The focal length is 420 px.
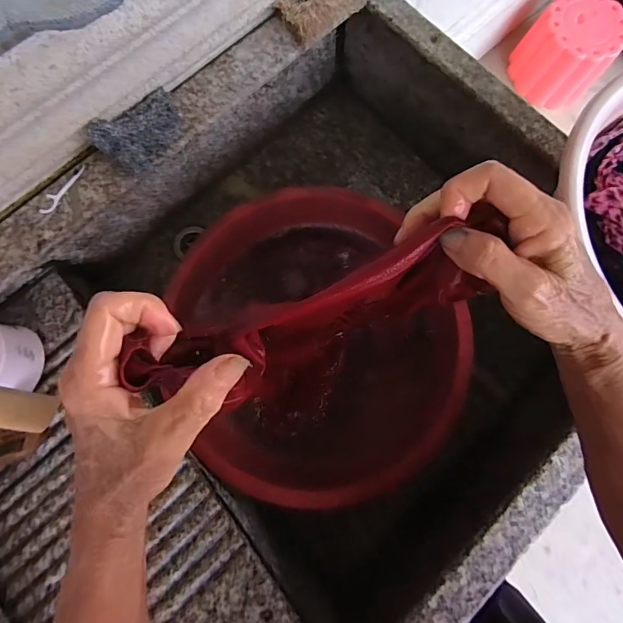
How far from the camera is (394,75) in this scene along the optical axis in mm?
568

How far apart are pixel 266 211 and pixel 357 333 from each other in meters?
0.215

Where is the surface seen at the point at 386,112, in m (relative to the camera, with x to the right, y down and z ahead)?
(0.123, -0.330, 0.656)

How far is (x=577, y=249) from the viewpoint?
211 mm

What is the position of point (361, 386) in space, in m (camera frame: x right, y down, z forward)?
(0.069, 0.095, 0.589)

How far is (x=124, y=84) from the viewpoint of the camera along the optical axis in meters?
0.417

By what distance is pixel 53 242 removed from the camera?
46.2cm

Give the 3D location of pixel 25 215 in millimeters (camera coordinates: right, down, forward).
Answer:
(-313, -109, 461)

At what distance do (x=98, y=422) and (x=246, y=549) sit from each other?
1.028ft

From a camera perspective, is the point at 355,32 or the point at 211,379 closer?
the point at 211,379

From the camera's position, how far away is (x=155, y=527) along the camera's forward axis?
47.8 cm

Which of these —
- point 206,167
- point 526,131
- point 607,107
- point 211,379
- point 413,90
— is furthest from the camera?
point 206,167

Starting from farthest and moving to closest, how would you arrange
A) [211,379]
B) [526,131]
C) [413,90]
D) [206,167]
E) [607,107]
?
1. [206,167]
2. [413,90]
3. [526,131]
4. [607,107]
5. [211,379]

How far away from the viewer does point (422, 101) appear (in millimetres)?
561

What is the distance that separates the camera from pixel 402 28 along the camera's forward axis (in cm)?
47.4

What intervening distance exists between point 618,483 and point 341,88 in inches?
25.45

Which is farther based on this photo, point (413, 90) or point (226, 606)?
point (413, 90)

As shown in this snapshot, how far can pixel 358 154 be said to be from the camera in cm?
66.6

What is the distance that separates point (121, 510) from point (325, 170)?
567 mm

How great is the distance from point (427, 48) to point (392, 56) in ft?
0.268

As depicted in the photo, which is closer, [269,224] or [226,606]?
[226,606]

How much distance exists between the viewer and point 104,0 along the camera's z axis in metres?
0.271

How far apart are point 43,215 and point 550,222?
1.602 feet
